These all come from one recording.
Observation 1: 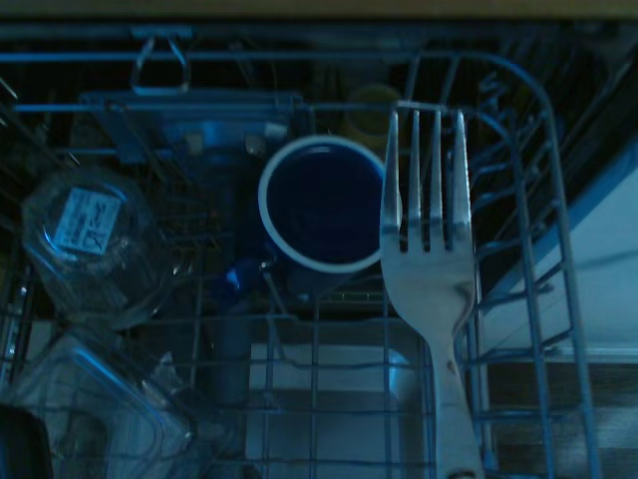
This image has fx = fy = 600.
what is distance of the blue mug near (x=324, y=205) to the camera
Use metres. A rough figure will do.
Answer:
0.36
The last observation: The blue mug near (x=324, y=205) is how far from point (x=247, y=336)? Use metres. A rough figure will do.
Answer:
0.12
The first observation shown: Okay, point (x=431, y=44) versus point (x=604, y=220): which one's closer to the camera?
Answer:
point (x=431, y=44)
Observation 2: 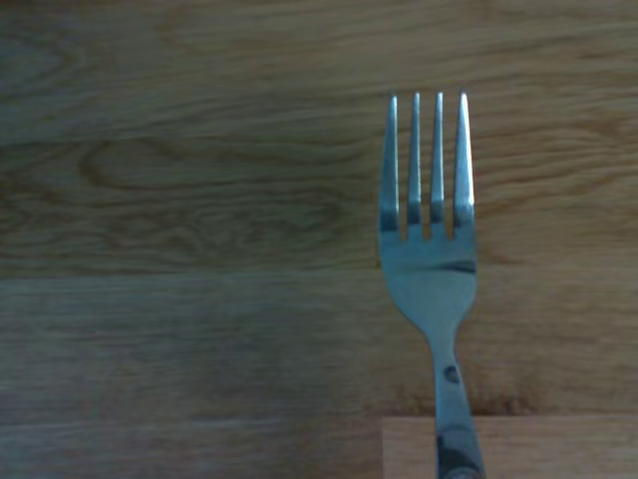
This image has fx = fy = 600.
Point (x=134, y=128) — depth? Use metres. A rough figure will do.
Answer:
0.22
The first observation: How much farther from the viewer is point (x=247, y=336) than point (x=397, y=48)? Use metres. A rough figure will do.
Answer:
0.11
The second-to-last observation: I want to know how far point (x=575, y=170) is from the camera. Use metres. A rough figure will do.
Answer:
0.38
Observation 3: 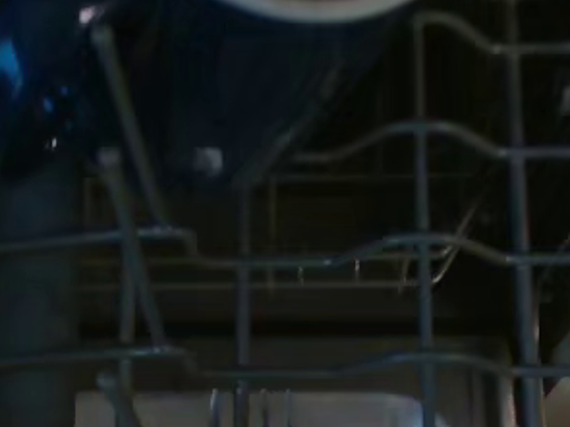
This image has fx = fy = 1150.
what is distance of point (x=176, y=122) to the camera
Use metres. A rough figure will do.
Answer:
0.26
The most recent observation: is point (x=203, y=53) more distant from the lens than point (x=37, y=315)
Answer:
No.
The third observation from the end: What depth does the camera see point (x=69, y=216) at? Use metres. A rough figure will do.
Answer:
0.31
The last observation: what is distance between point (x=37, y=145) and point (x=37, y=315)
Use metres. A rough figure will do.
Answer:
0.07
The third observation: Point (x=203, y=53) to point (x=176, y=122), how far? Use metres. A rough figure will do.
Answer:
0.03
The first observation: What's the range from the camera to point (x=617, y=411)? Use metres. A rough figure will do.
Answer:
1.08
